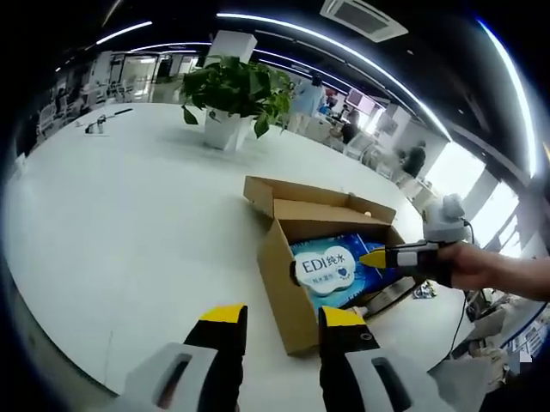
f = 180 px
How far away does the surface at (156, 336) sit from the point where this was shot? Roughly is fine. -> Around 14cm.
Depth to the surface at (374, 285), please. Roughly is fine. -> Around 26cm.
How far apart, point to point, are the surface at (374, 285) and the surface at (326, 258)? Roughly is fine. -> Around 10cm.
In this picture, how far from the camera is the surface at (186, 215)? Roughly is fine. -> Around 29cm.
the depth at the surface at (335, 128)? Roughly is fine. -> Around 272cm.
